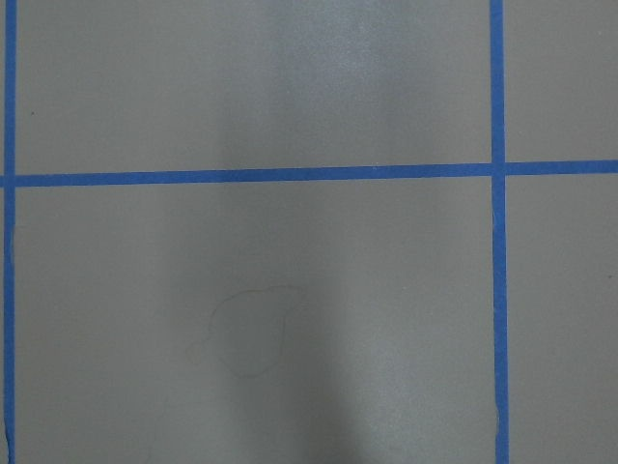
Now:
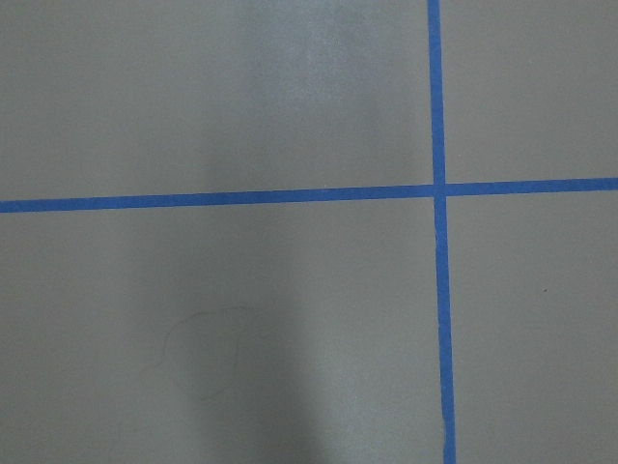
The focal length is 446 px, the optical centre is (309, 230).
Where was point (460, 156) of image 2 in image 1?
[521, 132]
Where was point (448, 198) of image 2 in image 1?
[507, 177]
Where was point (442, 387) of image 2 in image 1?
[496, 373]
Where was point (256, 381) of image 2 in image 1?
[302, 361]
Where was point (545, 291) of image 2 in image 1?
[609, 277]
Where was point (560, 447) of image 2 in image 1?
out of view
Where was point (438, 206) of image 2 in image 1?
[497, 185]
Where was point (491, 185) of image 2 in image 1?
[554, 163]
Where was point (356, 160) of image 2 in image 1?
[410, 137]
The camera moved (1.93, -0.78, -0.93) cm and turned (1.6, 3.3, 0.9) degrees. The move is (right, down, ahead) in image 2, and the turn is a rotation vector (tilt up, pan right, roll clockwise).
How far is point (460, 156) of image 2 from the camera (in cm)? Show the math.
Same point in image 1: (521, 132)
Lens distortion: small
Corrected for the turn = (521, 132) rotated by (-1.6, -3.3, -0.9) degrees = (488, 144)
Parallax in x = 488 - 460 = 28 px
Pixels from centre = 488 - 309 = 179 px
Depth = (focal length · move right - pixels from centre · move ahead) / parallax = (446 · 1.93 - 179 · (-0.93)) / 28 = (860.78 - (-166.47)) / 28 = 1027.25 / 28 = 36.7 cm
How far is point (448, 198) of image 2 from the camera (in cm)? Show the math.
Same point in image 1: (507, 177)
Lens distortion: small
Corrected for the turn = (507, 177) rotated by (-1.6, -3.3, -0.9) degrees = (476, 188)
Parallax in x = 476 - 448 = 28 px
Pixels from centre = 476 - 309 = 167 px
Depth = (focal length · move right - pixels from centre · move ahead) / parallax = (446 · 1.93 - 167 · (-0.93)) / 28 = (860.78 - (-155.31)) / 28 = 1016.09 / 28 = 36.3 cm
